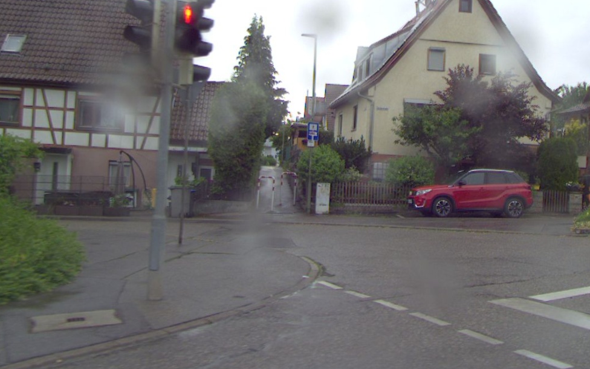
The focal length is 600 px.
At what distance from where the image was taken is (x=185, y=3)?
633 centimetres

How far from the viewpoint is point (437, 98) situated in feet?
83.7

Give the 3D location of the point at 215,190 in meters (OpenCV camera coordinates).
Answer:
(-2.86, 0.22, 21.70)

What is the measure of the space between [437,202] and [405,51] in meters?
8.36

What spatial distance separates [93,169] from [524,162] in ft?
59.8

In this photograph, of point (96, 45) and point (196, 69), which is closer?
point (196, 69)

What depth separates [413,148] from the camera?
25504 millimetres

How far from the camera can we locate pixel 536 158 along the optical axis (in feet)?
79.4

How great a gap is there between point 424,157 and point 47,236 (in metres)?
16.0

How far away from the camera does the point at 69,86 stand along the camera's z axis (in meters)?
24.1

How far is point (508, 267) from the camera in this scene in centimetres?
887

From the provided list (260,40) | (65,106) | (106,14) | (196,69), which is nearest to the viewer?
(196,69)

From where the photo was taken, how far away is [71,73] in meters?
23.9

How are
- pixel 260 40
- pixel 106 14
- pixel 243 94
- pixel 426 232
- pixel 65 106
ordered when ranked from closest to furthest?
pixel 426 232
pixel 243 94
pixel 65 106
pixel 106 14
pixel 260 40

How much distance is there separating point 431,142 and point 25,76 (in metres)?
16.2

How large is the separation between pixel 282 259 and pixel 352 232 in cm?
470

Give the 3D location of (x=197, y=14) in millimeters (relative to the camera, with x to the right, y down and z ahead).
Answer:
(-1036, -1747, 6343)

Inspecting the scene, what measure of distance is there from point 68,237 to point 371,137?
1757cm

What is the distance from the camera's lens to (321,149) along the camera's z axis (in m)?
21.4

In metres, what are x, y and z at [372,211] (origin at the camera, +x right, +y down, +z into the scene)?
(2.74, 0.90, 20.85)

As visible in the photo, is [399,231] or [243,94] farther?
[243,94]

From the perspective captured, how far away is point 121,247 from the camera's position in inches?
400
